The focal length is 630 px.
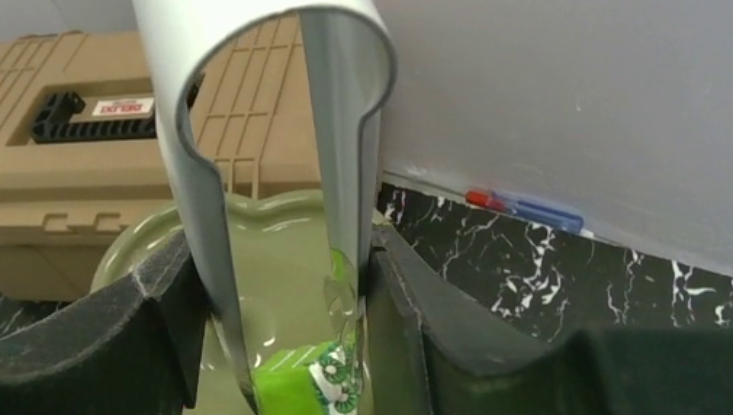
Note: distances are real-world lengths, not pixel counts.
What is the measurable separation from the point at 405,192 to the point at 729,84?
32.2cm

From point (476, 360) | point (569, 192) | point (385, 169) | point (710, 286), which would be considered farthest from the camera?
point (385, 169)

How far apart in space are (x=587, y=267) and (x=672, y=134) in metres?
0.146

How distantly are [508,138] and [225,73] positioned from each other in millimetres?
277

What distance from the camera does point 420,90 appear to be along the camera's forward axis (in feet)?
2.064

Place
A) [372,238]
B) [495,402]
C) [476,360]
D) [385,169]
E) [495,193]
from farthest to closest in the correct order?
[385,169]
[495,193]
[372,238]
[476,360]
[495,402]

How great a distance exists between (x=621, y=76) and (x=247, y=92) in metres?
0.303

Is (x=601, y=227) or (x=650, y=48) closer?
(x=650, y=48)

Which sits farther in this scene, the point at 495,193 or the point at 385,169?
the point at 385,169

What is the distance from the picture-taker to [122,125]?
50.6cm

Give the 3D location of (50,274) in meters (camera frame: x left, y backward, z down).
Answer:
(0.317, -0.612, 0.068)

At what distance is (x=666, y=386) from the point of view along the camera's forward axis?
3.4 centimetres

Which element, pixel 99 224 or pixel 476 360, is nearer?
pixel 476 360

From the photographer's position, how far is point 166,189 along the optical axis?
471 mm

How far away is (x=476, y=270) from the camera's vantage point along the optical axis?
0.622 metres

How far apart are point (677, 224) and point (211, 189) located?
571 mm

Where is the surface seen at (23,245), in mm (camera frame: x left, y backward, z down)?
(315, -559, 36)

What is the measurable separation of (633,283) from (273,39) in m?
0.390

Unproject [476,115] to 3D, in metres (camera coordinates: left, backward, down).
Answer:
(-0.106, -0.616, -0.090)

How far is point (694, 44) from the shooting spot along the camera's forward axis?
470 mm

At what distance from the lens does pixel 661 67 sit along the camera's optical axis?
1.621 ft

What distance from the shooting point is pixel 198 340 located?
0.409 feet

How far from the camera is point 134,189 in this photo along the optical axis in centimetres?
47.7
